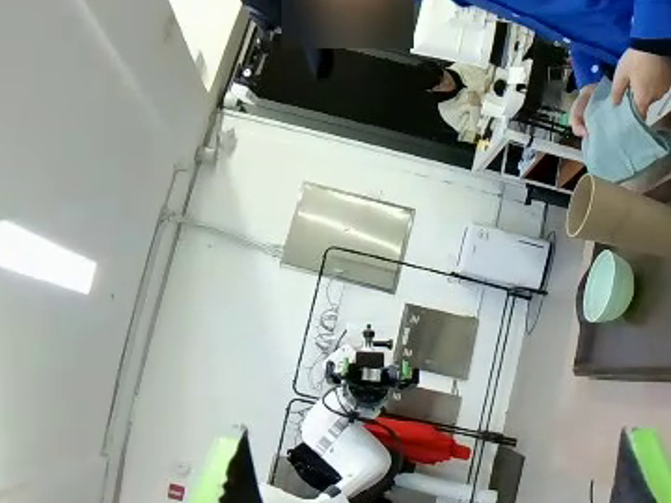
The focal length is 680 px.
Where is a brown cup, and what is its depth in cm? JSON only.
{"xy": [610, 213], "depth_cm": 82.4}
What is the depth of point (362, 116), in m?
4.446
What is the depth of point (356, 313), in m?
4.276
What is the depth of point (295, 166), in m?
4.336
